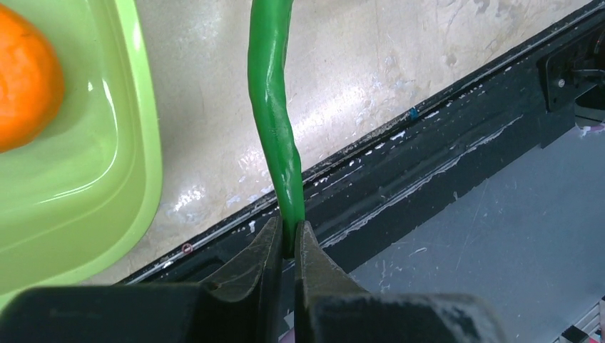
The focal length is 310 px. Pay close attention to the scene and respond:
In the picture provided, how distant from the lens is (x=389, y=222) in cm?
32.8

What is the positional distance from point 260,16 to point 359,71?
16.4cm

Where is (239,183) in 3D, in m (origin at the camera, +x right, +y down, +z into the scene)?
(-0.058, 0.009, 0.265)

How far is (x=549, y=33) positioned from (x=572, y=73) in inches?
2.23

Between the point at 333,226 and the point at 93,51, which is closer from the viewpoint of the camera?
the point at 93,51

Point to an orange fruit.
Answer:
(21,75)

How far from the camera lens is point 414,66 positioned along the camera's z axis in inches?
11.77

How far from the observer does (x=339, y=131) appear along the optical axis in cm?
28.7

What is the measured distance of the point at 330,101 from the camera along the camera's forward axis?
27.6cm

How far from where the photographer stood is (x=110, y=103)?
212 mm

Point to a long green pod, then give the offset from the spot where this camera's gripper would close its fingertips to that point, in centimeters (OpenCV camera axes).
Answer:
[272, 107], offset (-0.9, -5.5, -0.2)

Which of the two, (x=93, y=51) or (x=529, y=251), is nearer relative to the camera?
(x=93, y=51)

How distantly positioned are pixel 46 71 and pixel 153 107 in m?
0.063

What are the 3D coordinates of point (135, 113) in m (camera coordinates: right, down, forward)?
(-0.088, -0.031, 0.158)

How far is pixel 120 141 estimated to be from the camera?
21.9 centimetres

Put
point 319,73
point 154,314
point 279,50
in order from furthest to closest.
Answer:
point 319,73, point 279,50, point 154,314

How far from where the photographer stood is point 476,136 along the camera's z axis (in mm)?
348

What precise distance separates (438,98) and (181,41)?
9.82 inches

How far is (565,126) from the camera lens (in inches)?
15.68
